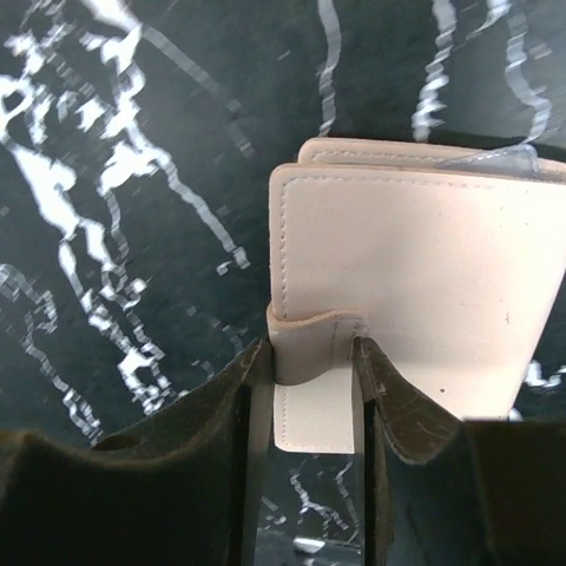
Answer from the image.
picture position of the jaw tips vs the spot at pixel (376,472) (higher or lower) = higher
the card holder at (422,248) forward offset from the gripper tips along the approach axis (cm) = 1.0
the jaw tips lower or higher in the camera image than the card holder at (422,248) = lower
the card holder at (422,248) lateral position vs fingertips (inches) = 1.2 to the right
